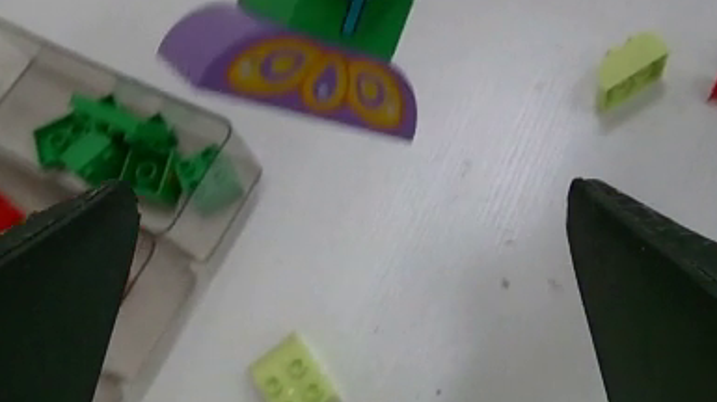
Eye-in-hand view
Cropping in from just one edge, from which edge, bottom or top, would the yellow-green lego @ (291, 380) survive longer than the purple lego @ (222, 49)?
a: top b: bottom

a

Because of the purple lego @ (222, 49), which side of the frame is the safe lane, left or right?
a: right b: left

a

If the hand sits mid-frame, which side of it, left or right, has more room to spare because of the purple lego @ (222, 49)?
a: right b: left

a

